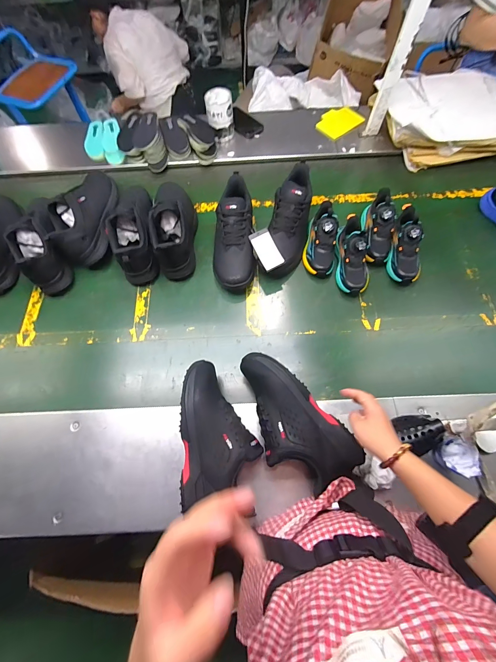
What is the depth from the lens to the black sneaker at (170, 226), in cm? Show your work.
Edge pixels: (174, 182), (174, 281)
Physical size across the line of sight ≈ 27.2 cm
Size in pixels = 281 - 182 = 99 px
Focal length ≈ 290 px
Depth = focal length × physical size / size in pixels = 290 × 27.2 / 99 = 79.7 cm
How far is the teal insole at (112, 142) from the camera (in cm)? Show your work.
Edge pixels: (107, 119), (116, 165)
Physical size across the line of sight ≈ 16.0 cm
Size in pixels = √((116 - 107)² + (165 - 119)²) = 47 px
Depth = focal length × physical size / size in pixels = 290 × 16.0 / 47 = 98.7 cm
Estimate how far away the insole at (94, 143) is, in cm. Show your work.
Edge pixels: (93, 121), (95, 161)
Physical size across the line of sight ≈ 14.1 cm
Size in pixels = √((95 - 93)² + (161 - 121)²) = 40 px
Depth = focal length × physical size / size in pixels = 290 × 14.1 / 40 = 102.2 cm
